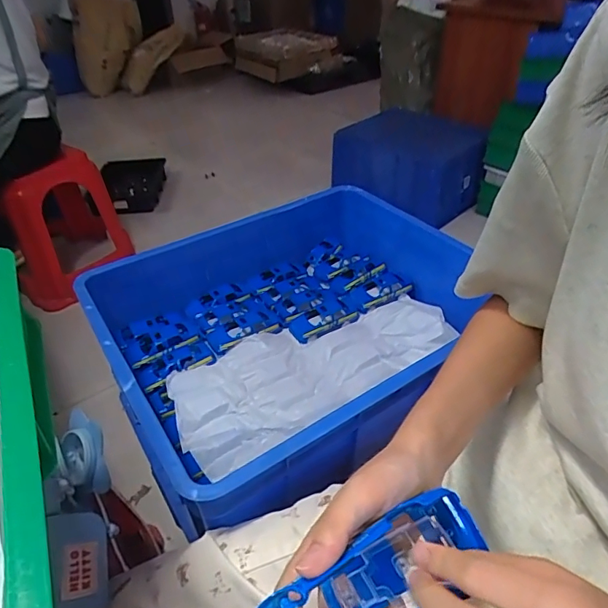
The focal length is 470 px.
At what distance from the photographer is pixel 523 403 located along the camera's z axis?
1.361ft

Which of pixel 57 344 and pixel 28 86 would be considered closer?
pixel 28 86

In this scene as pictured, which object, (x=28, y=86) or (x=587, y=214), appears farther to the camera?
(x=28, y=86)

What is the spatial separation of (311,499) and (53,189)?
140.3 cm

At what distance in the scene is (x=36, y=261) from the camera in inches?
59.60

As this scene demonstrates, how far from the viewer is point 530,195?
0.306m

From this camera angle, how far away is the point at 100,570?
1.591ft

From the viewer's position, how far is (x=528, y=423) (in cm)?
40.7

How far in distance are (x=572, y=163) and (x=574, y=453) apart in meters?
0.198

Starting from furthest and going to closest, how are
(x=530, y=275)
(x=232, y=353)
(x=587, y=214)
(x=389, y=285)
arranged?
(x=389, y=285)
(x=232, y=353)
(x=530, y=275)
(x=587, y=214)

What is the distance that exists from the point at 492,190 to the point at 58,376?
184.9 cm

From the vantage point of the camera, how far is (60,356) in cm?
153.4

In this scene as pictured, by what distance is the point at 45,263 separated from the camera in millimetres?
1538

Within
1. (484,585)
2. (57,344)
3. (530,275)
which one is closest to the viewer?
(484,585)

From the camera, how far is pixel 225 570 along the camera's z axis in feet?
1.492

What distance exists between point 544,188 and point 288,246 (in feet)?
2.269

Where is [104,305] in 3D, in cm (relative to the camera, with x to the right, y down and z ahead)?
(-33.4, 0.2, 77.9)

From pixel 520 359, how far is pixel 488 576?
0.231m

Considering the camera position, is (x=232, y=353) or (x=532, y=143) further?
(x=232, y=353)

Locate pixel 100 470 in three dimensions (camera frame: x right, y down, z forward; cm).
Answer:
(-24.4, 20.0, 55.8)

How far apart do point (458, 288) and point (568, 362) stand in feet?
0.434

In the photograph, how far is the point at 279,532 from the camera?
18.53 inches

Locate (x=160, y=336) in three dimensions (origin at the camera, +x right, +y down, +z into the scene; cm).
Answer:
(-24.4, 5.5, 79.1)
